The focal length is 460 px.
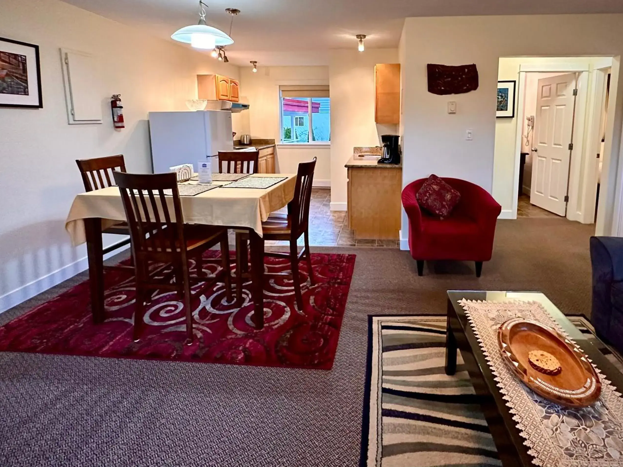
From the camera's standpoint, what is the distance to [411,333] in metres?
2.78

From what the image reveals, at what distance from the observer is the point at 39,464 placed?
68.3 inches

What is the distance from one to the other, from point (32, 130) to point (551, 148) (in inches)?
244

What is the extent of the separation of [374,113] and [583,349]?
17.4ft

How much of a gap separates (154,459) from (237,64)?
294 inches

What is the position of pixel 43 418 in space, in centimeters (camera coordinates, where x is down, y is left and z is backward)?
(82, 120, -201)

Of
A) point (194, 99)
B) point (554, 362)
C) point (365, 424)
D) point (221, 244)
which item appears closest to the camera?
point (554, 362)

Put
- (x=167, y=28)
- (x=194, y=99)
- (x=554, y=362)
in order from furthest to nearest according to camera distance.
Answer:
(x=194, y=99) > (x=167, y=28) > (x=554, y=362)

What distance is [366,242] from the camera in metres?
5.01

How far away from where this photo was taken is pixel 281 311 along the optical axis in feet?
10.3

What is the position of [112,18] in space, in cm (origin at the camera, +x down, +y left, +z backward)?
(-202, 187, -424)

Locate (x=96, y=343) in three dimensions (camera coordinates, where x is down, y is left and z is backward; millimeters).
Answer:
(658, 1280, -2690)

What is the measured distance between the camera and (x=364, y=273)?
3.95 m

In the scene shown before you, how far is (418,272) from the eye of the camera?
390 centimetres

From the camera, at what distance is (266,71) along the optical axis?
8.72 meters

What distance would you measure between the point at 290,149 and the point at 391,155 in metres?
4.35

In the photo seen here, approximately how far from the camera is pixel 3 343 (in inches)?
107

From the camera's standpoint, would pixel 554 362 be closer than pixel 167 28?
Yes

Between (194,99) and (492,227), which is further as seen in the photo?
(194,99)

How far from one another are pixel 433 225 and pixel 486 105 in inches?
58.3

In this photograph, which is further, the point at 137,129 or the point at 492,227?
the point at 137,129

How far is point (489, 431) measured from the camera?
1.68 meters

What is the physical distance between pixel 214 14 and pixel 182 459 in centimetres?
370
